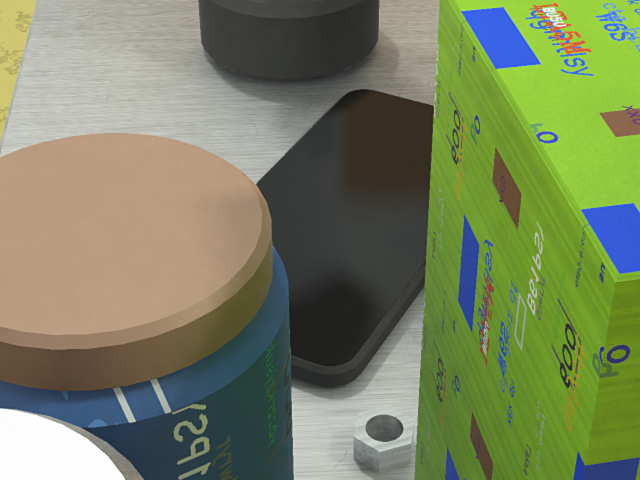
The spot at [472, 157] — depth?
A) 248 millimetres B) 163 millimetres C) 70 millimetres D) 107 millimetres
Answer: A
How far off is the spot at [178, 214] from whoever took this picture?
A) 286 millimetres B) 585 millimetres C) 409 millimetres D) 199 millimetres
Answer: A
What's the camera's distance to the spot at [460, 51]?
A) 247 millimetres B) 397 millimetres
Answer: A
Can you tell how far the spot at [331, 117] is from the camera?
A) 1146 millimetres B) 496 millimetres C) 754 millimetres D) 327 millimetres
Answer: B
